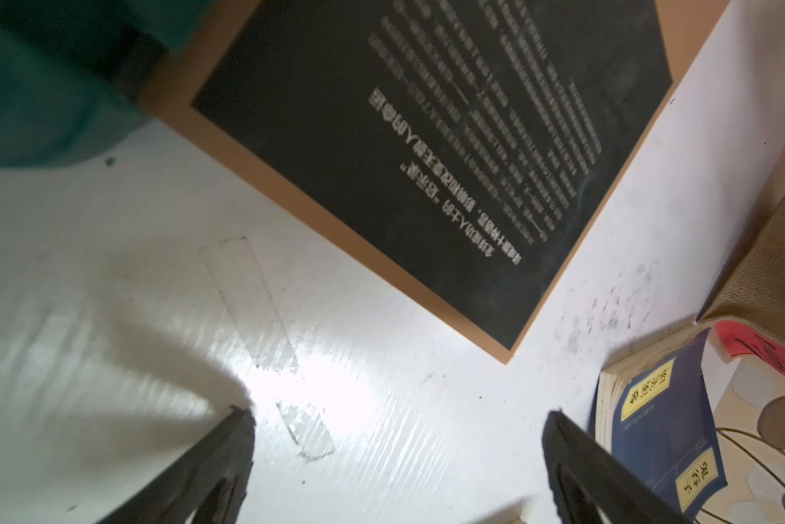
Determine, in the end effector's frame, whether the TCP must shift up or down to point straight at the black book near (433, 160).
Up.
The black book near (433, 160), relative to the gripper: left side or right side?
Right.
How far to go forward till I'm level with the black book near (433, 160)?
3 centimeters.
